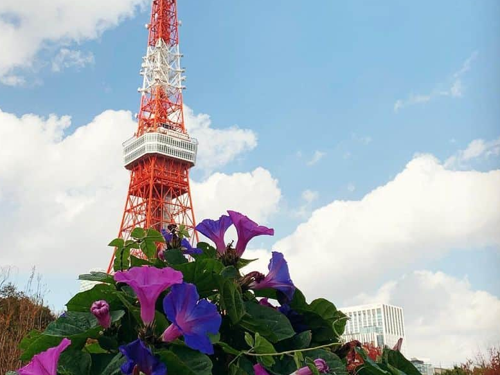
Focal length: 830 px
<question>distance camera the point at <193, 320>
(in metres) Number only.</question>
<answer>0.863</answer>
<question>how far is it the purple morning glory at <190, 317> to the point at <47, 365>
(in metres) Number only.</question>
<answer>0.153</answer>
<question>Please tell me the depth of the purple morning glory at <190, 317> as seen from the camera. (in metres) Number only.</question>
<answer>0.864</answer>
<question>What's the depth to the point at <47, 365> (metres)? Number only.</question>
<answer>0.810</answer>
